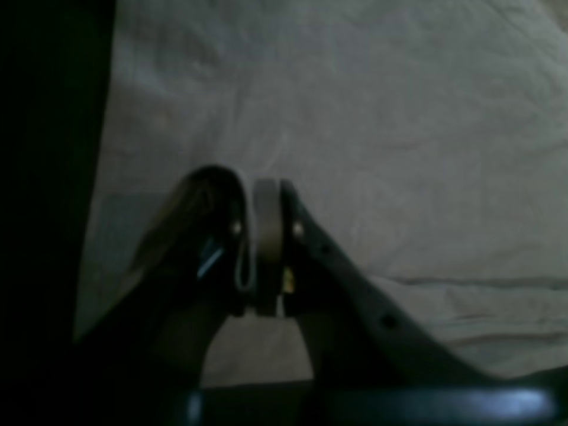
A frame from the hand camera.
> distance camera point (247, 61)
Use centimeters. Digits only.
15.9
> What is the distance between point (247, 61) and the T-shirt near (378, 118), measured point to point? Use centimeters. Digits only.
8.6
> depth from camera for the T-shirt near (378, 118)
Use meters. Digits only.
0.198
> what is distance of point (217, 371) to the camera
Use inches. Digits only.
5.7
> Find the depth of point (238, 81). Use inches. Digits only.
6.2
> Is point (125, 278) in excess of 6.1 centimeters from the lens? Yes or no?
Yes
